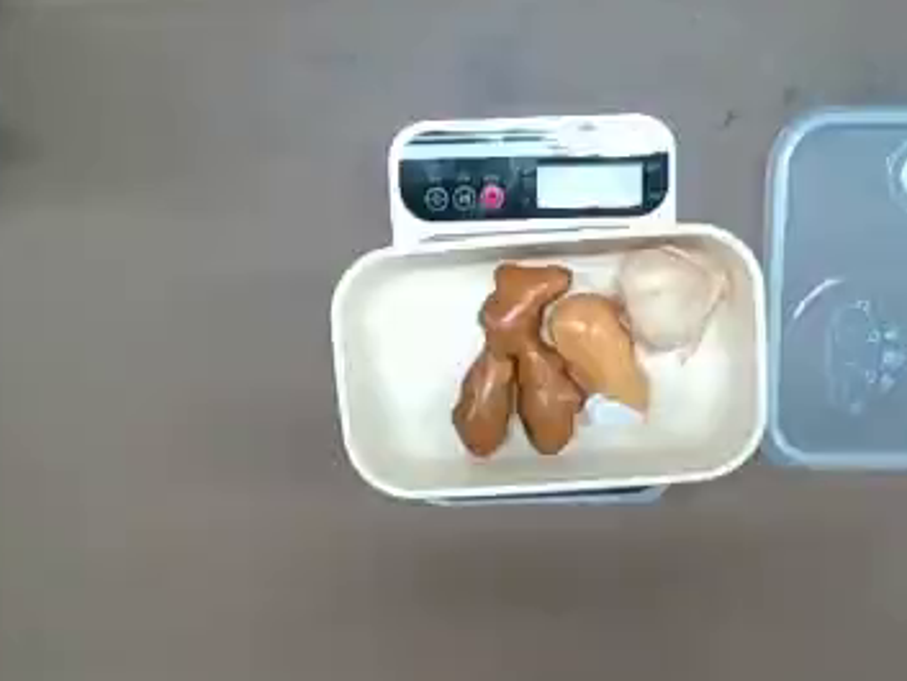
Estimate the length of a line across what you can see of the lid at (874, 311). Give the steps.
Actual size: about 19.1 cm
Edge pixels: (868, 467), (882, 110)
Size in the image = sqrt((882 - 868)^2 + (467 - 110)^2) = 357 px
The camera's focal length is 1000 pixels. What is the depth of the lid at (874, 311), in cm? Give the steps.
Distance = focal length * actual size / size in the image = 1000 * 19.1 / 357 = 53.5 cm
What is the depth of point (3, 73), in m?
0.529
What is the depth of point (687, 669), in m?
0.586
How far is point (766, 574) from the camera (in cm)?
57.2
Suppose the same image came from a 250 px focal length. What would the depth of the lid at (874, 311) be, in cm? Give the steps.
Distance = focal length * actual size / size in the image = 250 * 19.1 / 357 = 13.4 cm
